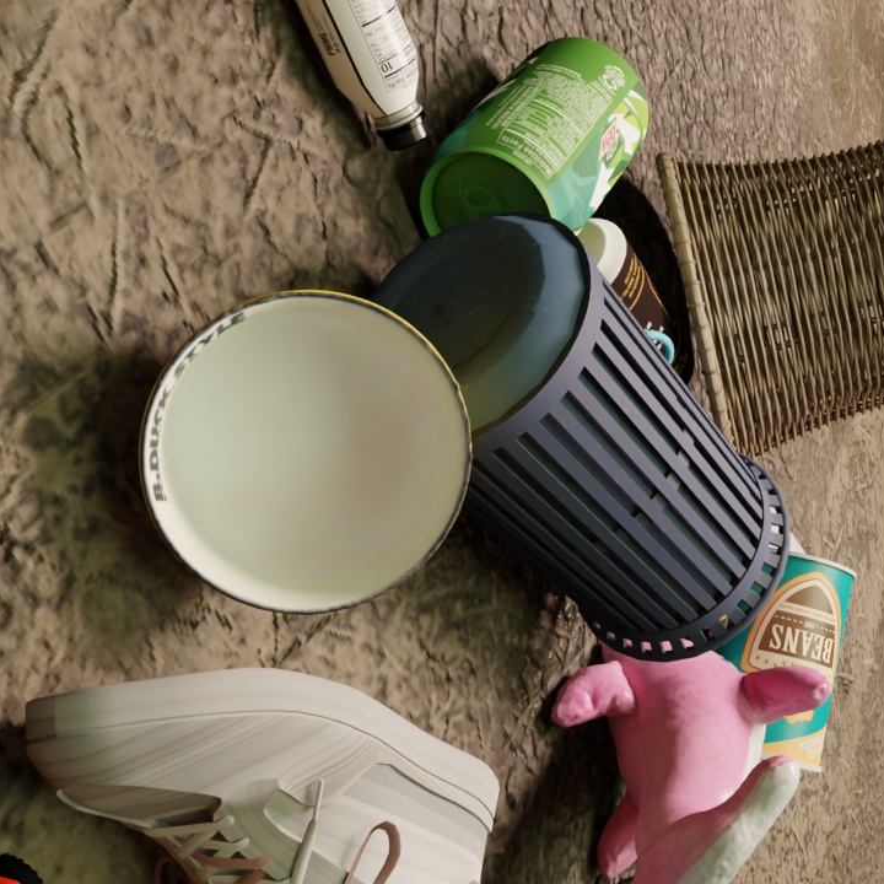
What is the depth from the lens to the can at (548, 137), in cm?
60.8
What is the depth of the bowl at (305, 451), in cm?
43.1
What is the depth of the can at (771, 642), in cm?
82.6
